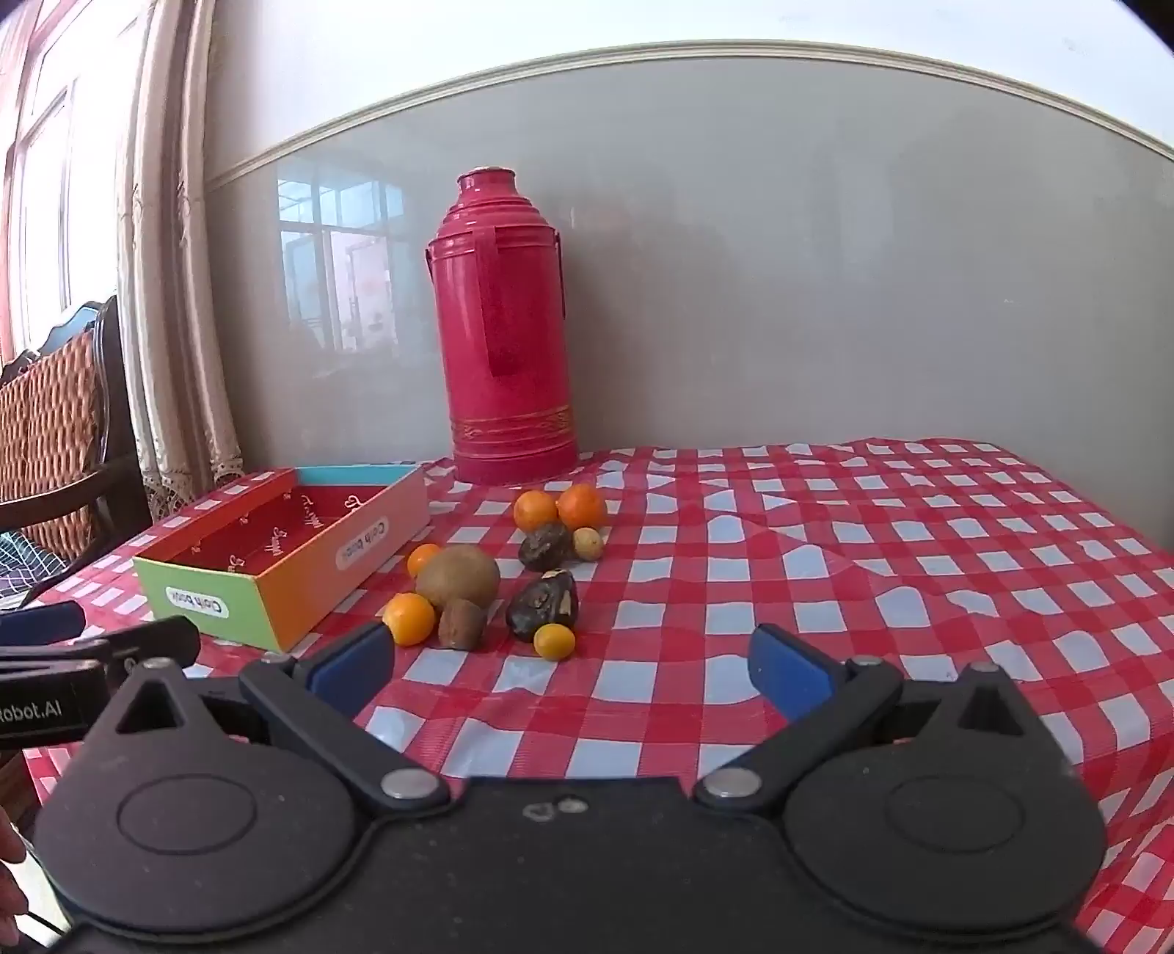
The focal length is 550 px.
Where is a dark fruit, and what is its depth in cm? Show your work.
Pixel: (544, 601)
Endpoints: (505, 619), (577, 593)
Size in the image = √((577 − 505)² + (619 − 593)²) = 77 px
Physical size ≈ 4.2 cm
Distance from the camera = focal length × physical size / size in the image = 550 × 4.2 / 77 = 30.0 cm
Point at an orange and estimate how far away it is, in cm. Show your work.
Pixel: (409, 614)
Endpoints: (397, 594), (423, 641)
Size in the image = √((423 − 397)² + (641 − 594)²) = 54 px
Physical size ≈ 3.0 cm
Distance from the camera = focal length × physical size / size in the image = 550 × 3.0 / 54 = 30.6 cm
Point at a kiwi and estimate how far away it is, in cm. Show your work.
Pixel: (462, 571)
Endpoints: (416, 579), (500, 575)
Size in the image = √((500 − 416)² + (579 − 575)²) = 84 px
Physical size ≈ 5.0 cm
Distance from the camera = focal length × physical size / size in the image = 550 × 5.0 / 84 = 32.7 cm
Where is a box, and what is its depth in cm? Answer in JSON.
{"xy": [234, 584], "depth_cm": 27.3}
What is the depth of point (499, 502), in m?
0.513
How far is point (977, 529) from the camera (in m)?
0.343
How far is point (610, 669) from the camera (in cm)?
26.3
